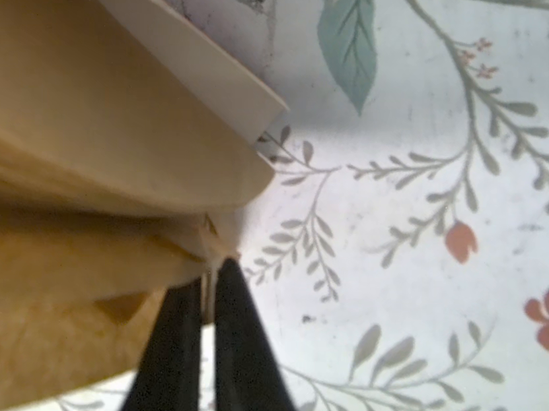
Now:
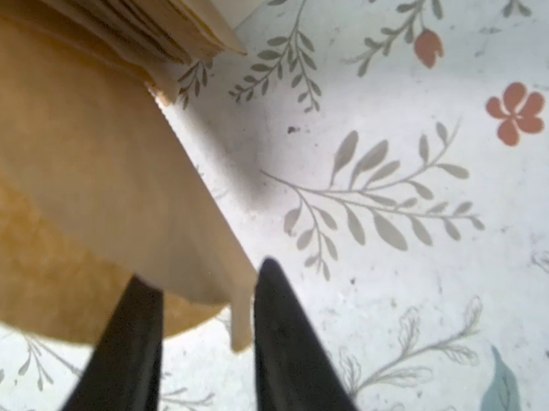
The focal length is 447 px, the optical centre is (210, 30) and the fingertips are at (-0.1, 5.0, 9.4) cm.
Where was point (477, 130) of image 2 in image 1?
[515, 332]
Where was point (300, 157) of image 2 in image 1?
[316, 348]
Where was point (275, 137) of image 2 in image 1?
[288, 325]
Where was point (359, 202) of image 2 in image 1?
[381, 400]
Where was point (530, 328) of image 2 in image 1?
out of view
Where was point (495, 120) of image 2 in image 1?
[535, 323]
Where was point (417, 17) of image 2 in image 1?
[449, 208]
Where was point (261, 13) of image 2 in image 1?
[275, 192]
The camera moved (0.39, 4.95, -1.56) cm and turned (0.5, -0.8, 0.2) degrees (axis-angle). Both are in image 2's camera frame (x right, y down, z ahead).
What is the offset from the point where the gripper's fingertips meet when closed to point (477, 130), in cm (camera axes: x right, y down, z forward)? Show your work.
Match in image 1: (515, 332)
Lens distortion: small
With the camera's turn undone = (515, 332) rotated by (-0.5, 0.8, -0.2) degrees = (527, 340)
Parallax in y = 340 - 130 = 210 px
Pixels from centre = 340 - 30 = 310 px
Depth = (focal length * move down - pixels from centre * move ahead) / parallax = (447 * 4.95 - 310 * (-1.56)) / 210 = (2212.65 - (-483.6)) / 210 = 2696.25 / 210 = 12.8 cm
Right of the camera ≈ 7.7 cm
Down from the camera ≈ 2.7 cm
From the fingertips = (right, down, depth) - fingertips = (7.7, 2.7, 12.8) - (-0.1, 5.0, 9.4) = (7.8, -2.3, 3.4) cm
Between the fingers? no
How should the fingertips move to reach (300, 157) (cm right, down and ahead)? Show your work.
Match in image 1: (316, 348)
Lens distortion: small
With the camera's turn undone = (316, 348) rotated by (-0.5, 0.8, -0.2) degrees = (324, 355)
Parallax in y = 355 - 157 = 198 px
Pixels from centre = 355 - 30 = 325 px
Depth = (focal length * move down - pixels from centre * move ahead) / parallax = (447 * 4.95 - 325 * (-1.56)) / 198 = (2212.65 - (-507)) / 198 = 2719.65 / 198 = 13.7 cm
Right of the camera ≈ 2.8 cm
Down from the camera ≈ 3.7 cm
From the fingertips = (right, down, depth) - fingertips = (2.8, 3.7, 13.7) - (-0.1, 5.0, 9.4) = (2.9, -1.3, 4.3) cm
Between the fingers? no
